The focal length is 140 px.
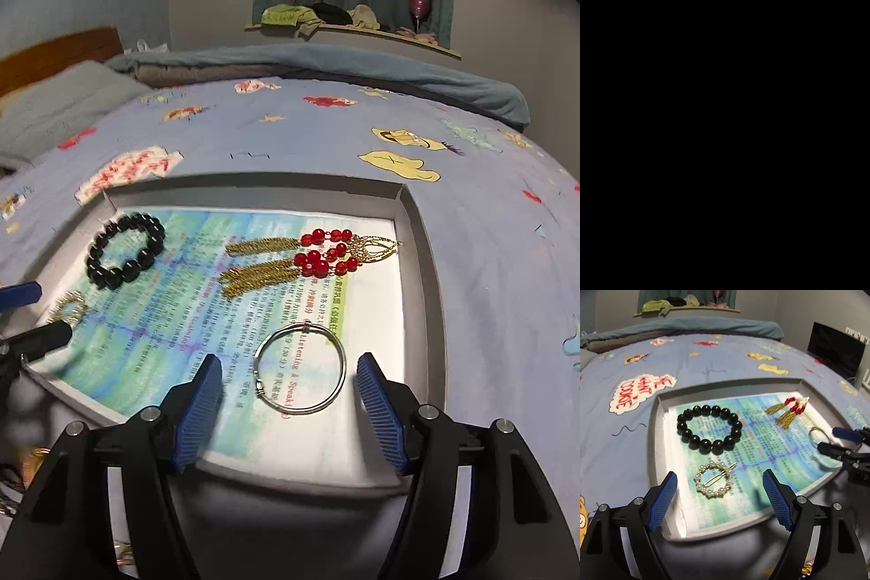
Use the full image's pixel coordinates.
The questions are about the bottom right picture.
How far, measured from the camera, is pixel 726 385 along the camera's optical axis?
21.6 centimetres

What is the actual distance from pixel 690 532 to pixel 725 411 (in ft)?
0.519

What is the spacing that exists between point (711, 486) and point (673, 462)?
53 millimetres

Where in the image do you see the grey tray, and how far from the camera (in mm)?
[654,433], 147 mm

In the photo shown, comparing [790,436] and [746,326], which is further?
[746,326]

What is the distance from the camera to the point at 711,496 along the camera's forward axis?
4.89 inches

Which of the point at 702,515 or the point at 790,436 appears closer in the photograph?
the point at 702,515

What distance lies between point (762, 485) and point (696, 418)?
0.414 feet

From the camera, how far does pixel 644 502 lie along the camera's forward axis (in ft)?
0.214

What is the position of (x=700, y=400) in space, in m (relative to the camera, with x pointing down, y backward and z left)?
(-0.055, -0.216, 0.040)

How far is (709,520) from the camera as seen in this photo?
0.107 m

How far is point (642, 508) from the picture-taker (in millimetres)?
62

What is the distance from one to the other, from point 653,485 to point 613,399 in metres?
0.233

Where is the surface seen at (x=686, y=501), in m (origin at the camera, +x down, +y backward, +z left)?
(0.064, -0.118, 0.036)

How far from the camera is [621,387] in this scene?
9.49 inches

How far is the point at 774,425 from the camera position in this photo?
7.85 inches

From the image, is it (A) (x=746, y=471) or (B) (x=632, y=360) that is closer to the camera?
(A) (x=746, y=471)

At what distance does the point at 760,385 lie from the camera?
23.7 cm
